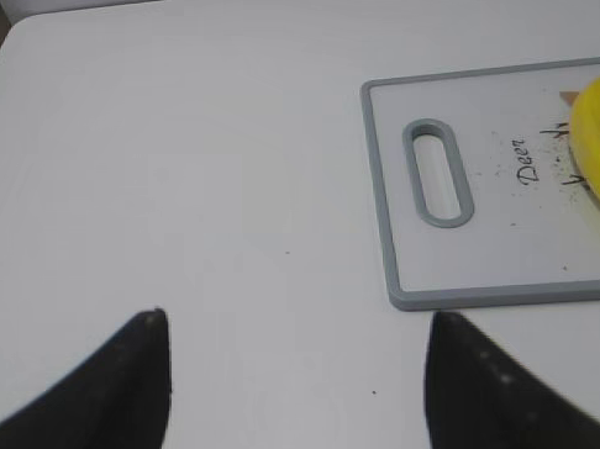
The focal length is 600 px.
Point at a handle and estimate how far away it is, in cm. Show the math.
Pixel: (419, 127)
Edge pixels: (411, 180), (463, 166)
Span in pixels = sqrt((463 - 411)^2 + (180 - 166)^2) = 54 px
True span: about 4.2 cm
Distance = focal length * true span / span in pixels = 600 * 4.2 / 54 = 46.7 cm
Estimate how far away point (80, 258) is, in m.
0.450
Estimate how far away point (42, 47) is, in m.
0.649
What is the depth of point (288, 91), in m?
0.552
